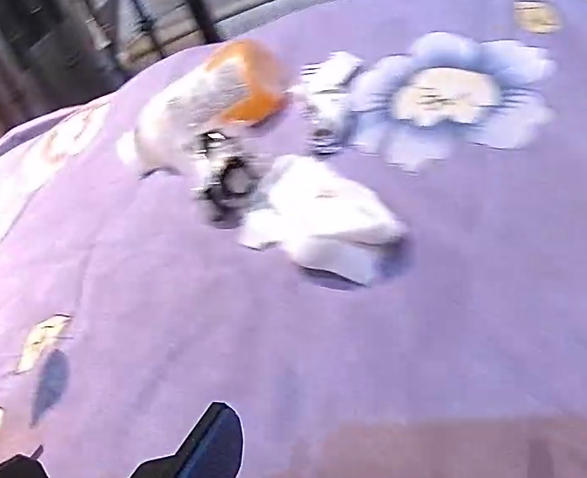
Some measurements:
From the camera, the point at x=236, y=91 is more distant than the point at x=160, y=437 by 137 mm.
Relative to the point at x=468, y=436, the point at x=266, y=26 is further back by 332 mm.
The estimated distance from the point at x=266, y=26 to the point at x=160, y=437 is 397 mm.
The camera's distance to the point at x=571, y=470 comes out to 123 mm.
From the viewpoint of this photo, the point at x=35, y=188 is 518 mm away.
